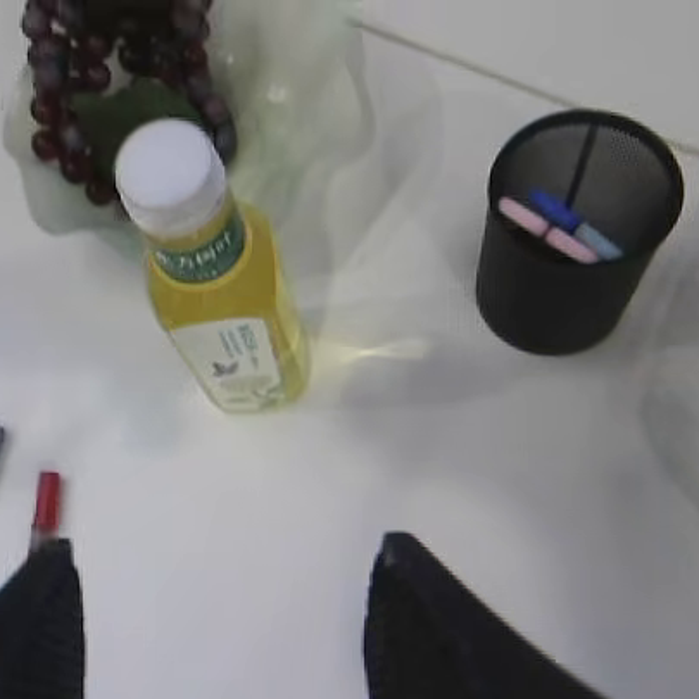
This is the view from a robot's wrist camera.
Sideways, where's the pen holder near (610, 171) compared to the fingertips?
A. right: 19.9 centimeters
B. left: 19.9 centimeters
A. right: 19.9 centimeters
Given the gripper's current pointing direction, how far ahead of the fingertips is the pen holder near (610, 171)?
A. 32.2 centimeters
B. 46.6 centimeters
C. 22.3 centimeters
A. 32.2 centimeters
